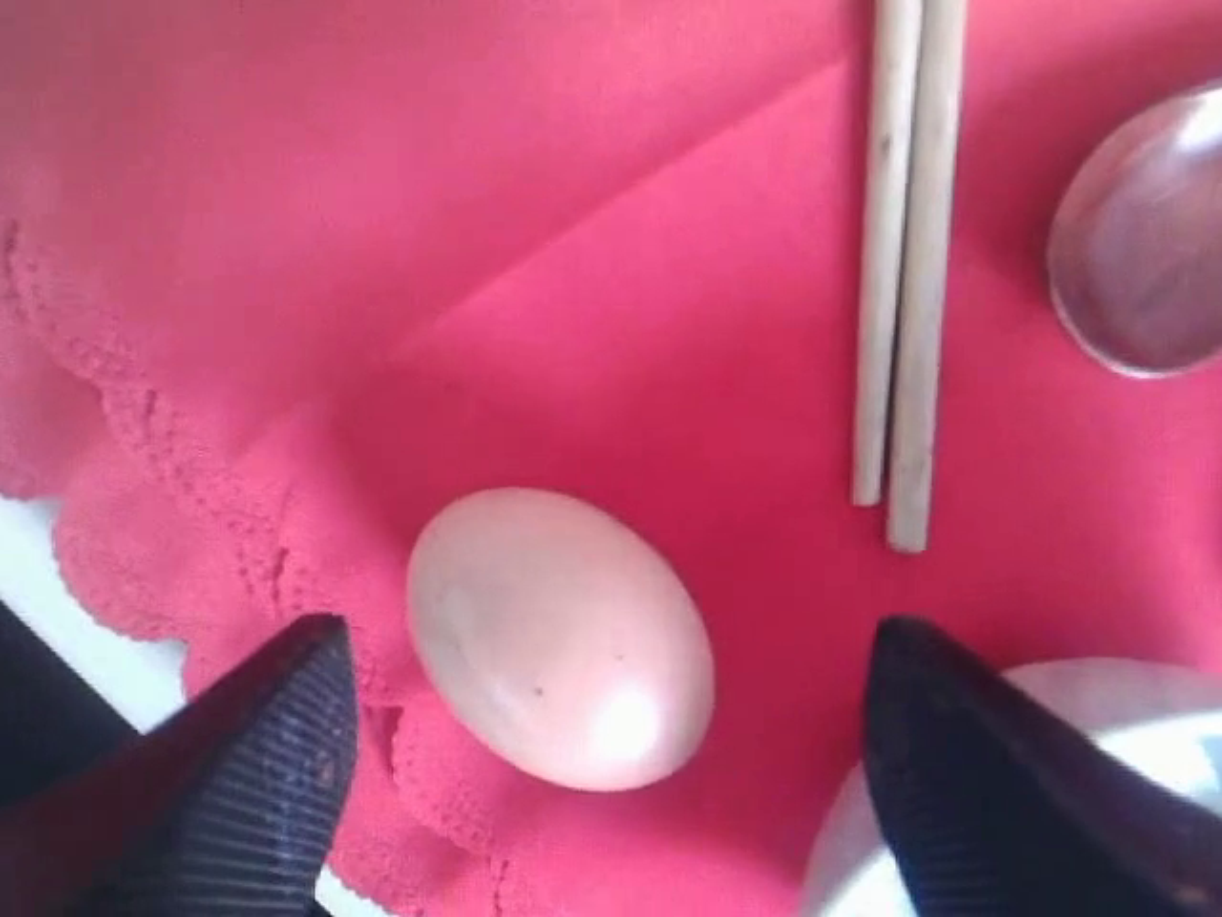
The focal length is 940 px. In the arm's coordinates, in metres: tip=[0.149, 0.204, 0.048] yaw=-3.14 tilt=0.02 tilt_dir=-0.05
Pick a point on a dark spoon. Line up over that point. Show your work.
Dark spoon: pixel (1148, 230)
Where the gripper would land: (618, 540)
Error right in the image ≈ 0.081 m
Error up in the image ≈ 0.052 m
Image right, in the arm's axes = (cos(yaw), sin(yaw)) = (cos(-3.14), sin(-3.14)) = (-1.000, -0.002)
Image up, in the arm's axes = (-sin(yaw), cos(yaw)) = (0.002, -1.000)
Move = error right × image right + error up × image up = 0.081 × (-1.000, -0.002) + 0.052 × (0.002, -1.000) = (-0.081, -0.052) m
Target = tip + move = (0.149, 0.204) + (-0.081, -0.052) = (0.068, 0.152) m
Distance to move = √((-0.081)² + (-0.052)²) = 0.096 m
Lined up to begin with (within 0.02 m)? 0.096 ≥ 0.02, so no
